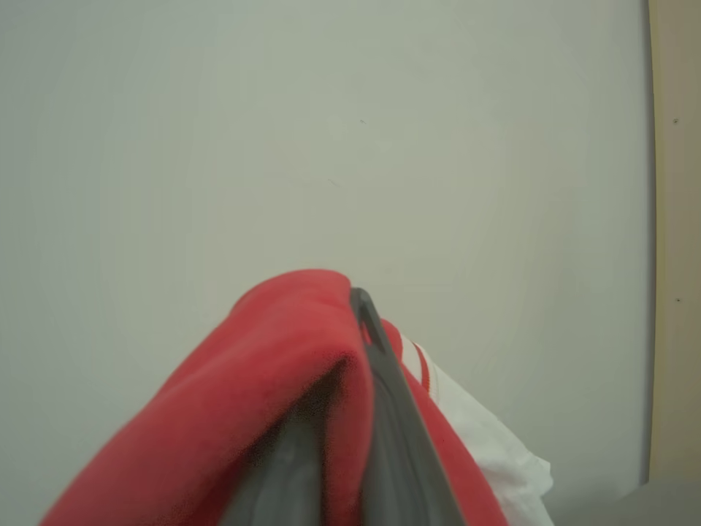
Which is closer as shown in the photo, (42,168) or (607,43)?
(42,168)

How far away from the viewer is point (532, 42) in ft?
1.970

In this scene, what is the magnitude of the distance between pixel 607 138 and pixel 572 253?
25.4 cm

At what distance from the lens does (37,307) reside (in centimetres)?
33.5

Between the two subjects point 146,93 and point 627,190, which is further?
point 627,190

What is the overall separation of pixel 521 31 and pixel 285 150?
0.475 metres

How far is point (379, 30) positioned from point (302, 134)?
18.8 cm

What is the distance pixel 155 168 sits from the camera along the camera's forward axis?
1.221 ft

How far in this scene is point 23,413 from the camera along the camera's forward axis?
0.336m

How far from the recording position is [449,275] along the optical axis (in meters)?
0.570

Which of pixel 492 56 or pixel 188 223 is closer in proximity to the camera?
pixel 188 223

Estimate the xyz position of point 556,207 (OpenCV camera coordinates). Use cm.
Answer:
(38.3, -10.3, 66.0)

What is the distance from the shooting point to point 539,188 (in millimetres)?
641

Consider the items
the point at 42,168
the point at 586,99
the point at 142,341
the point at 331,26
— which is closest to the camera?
the point at 42,168

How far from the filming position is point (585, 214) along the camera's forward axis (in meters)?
0.698

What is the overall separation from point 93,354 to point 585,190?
0.830 m

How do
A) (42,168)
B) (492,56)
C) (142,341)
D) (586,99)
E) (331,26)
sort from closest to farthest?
(42,168) → (142,341) → (331,26) → (492,56) → (586,99)

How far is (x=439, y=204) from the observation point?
0.549 m

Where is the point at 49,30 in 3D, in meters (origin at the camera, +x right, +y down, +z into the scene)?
(-0.275, -0.213, 0.317)

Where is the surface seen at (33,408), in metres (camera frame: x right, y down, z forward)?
(-0.305, 0.140, 0.340)

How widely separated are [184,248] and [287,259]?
0.115 metres

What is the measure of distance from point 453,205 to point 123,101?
0.446m

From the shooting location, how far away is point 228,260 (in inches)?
16.31
